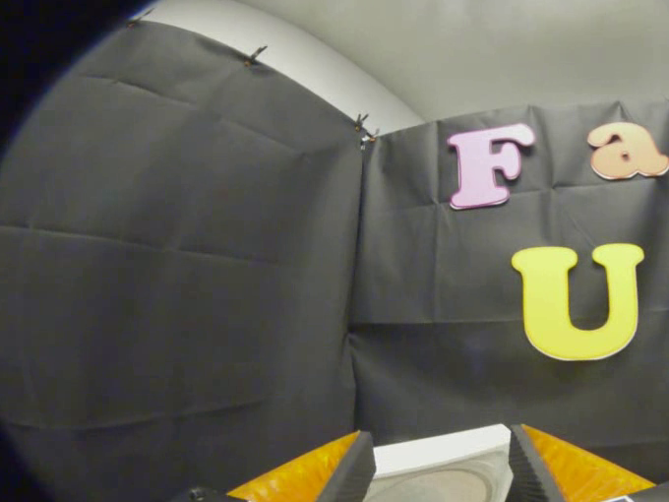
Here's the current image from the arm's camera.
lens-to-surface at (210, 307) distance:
698mm.
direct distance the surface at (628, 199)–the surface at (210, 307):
1099mm.
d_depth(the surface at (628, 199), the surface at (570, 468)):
481mm.
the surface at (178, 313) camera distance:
635mm.
